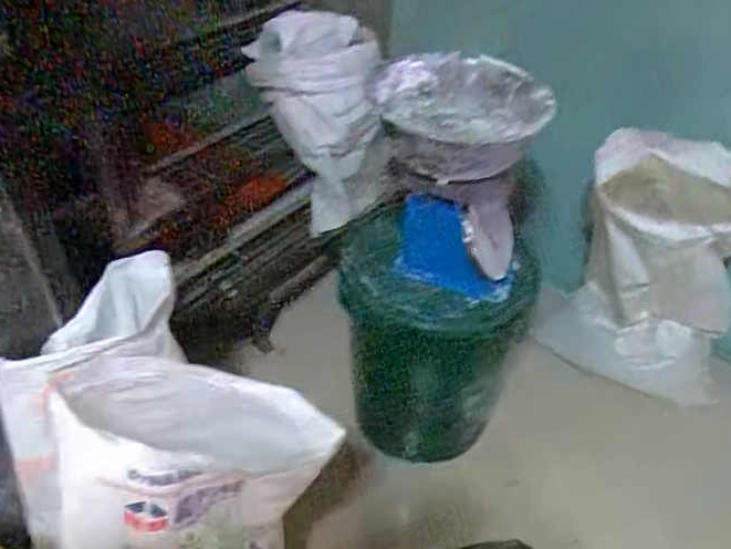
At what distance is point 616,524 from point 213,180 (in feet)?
5.64

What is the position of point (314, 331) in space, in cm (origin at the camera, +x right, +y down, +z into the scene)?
(-15.7, 17.8, 196.5)

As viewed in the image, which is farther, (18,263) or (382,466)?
(382,466)

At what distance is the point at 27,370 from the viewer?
1.08 m

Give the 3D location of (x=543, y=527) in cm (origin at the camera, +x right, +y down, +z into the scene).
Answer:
(52.9, 75.2, 182.2)

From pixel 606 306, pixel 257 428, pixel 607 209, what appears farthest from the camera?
pixel 606 306

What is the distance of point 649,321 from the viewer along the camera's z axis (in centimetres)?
167.3

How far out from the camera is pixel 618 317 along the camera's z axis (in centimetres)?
168.5

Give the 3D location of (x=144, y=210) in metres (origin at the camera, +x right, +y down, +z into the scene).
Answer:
(-0.799, -0.231, 2.330)

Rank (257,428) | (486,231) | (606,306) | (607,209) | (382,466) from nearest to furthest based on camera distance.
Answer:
(257,428)
(486,231)
(607,209)
(606,306)
(382,466)

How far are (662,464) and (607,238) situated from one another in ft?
2.45

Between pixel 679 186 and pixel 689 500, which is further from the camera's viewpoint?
pixel 689 500

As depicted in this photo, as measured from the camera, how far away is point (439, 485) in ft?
6.26

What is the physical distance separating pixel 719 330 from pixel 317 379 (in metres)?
1.18

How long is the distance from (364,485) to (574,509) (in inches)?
25.20

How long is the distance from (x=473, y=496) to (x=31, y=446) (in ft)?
4.06

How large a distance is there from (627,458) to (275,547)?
1.19 meters

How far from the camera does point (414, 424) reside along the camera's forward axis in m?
1.85

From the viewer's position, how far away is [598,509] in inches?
71.31

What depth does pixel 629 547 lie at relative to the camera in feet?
5.66

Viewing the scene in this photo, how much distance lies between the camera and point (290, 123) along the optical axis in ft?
6.37

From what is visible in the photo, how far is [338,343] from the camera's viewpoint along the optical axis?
1.92 m

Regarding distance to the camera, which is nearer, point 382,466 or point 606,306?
point 606,306
